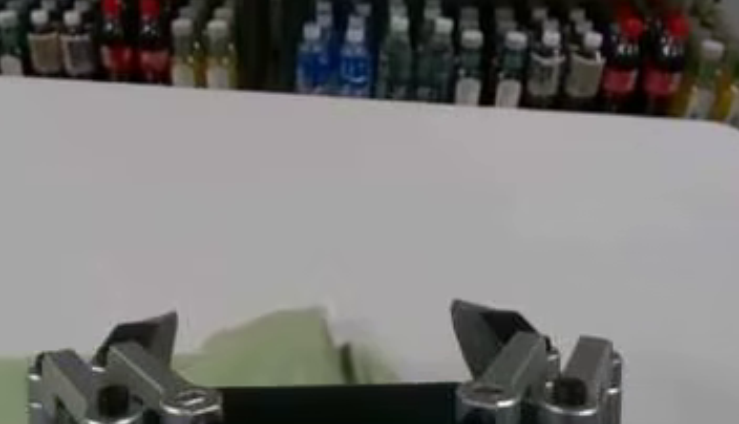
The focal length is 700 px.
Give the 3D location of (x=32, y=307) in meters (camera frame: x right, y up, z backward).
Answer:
(-0.187, -0.053, -0.371)

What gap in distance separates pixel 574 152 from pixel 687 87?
906 millimetres

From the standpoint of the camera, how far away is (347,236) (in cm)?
44.2

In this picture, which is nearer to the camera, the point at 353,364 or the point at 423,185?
the point at 353,364

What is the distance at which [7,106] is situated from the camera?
0.549 metres

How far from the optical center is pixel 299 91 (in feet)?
4.414

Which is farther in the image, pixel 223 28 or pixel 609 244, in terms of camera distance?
pixel 223 28

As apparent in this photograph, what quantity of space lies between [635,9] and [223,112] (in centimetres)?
104.8

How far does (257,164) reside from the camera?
503mm

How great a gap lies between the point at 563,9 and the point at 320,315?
1205mm

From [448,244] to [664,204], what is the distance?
0.531ft

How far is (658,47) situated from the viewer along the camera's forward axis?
129.7cm

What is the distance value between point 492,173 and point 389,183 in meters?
0.077

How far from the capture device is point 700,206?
0.495 m

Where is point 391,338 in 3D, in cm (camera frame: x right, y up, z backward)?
(1.0, -6.7, -37.5)

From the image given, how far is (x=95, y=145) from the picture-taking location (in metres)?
0.507

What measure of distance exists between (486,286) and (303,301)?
10.7 cm

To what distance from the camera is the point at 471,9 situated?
139.3 cm

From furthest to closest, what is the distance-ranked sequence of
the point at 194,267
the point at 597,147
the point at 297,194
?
the point at 597,147
the point at 297,194
the point at 194,267

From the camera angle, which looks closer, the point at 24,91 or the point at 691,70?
the point at 24,91

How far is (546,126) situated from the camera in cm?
57.3

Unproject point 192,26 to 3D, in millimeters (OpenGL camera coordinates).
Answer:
(-346, 361, -1310)

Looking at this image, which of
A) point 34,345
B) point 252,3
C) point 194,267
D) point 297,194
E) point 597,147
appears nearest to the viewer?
point 34,345
